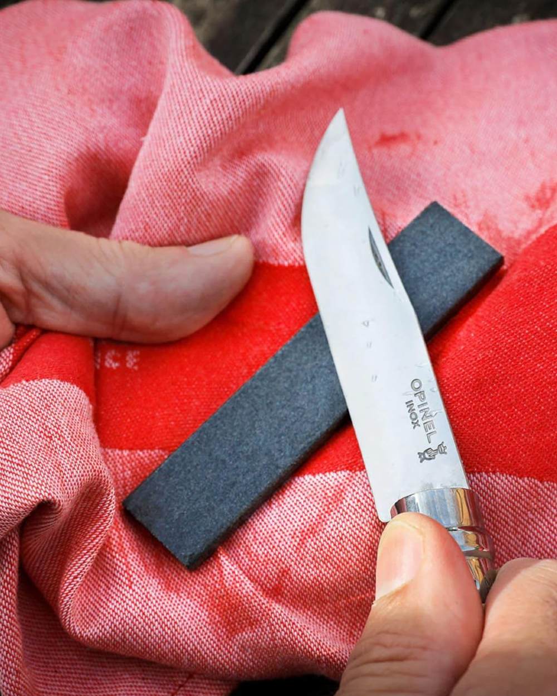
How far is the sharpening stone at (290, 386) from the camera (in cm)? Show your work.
Edges: (154, 538), (471, 231)
Physical size: about 9.1 cm
Apparent size = sqrt((471 - 154)^2 + (538 - 231)^2) = 441 px
Focal length: about 1340 px
Depth = focal length * physical size / apparent size = 1340 * 9.1 / 441 = 27.7 cm
